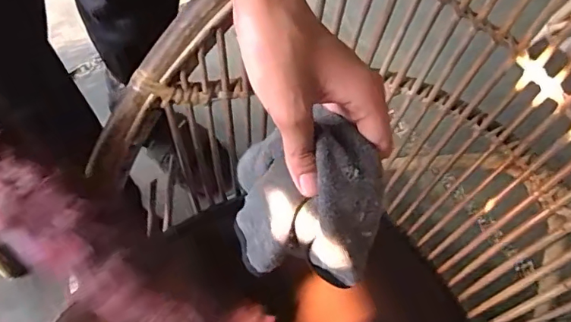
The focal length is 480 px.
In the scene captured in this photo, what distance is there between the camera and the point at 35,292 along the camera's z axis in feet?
2.88

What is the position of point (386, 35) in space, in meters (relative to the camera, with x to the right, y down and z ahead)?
(0.095, -0.119, 0.458)

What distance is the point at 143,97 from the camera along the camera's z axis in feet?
1.60

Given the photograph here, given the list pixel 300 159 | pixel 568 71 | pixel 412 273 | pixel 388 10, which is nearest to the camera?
pixel 300 159

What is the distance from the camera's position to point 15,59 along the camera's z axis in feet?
1.77

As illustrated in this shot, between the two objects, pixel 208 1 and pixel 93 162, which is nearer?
pixel 208 1

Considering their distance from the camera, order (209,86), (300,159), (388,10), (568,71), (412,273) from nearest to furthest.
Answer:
1. (300,159)
2. (568,71)
3. (388,10)
4. (209,86)
5. (412,273)

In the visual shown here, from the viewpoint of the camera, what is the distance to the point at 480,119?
0.48 metres

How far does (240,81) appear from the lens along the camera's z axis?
0.50 metres

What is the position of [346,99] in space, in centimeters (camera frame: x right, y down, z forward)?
(3.7, -3.7, 29.1)

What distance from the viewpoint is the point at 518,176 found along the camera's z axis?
19.11 inches

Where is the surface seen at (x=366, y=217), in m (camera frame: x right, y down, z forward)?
(0.055, 0.038, 0.328)

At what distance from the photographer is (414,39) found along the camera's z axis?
454mm

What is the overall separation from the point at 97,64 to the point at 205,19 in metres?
0.71

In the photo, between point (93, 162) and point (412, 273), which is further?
point (412, 273)

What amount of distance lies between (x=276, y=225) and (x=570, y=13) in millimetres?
281

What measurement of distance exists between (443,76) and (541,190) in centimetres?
14.3

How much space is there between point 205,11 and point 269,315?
0.966 ft

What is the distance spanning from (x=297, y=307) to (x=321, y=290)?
0.03 metres

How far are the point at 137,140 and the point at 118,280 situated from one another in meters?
0.15

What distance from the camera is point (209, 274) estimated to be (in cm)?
47.0

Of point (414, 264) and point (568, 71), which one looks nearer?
point (568, 71)

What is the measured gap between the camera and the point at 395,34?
1.492 ft
